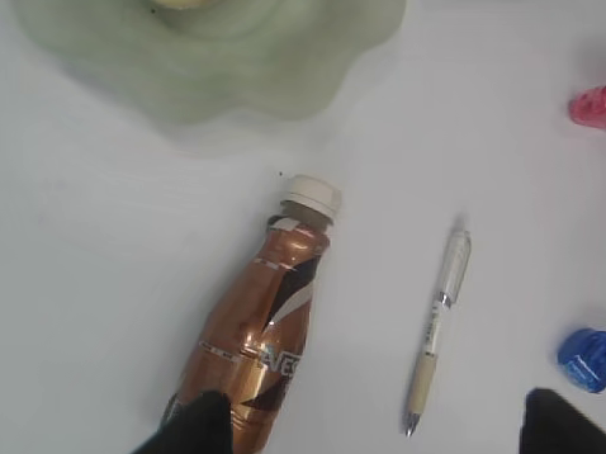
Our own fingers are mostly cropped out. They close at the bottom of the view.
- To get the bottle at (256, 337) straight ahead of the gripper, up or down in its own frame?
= down
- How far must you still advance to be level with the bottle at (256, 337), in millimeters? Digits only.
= 191
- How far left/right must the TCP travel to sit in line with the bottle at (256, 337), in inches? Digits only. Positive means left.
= 2.4
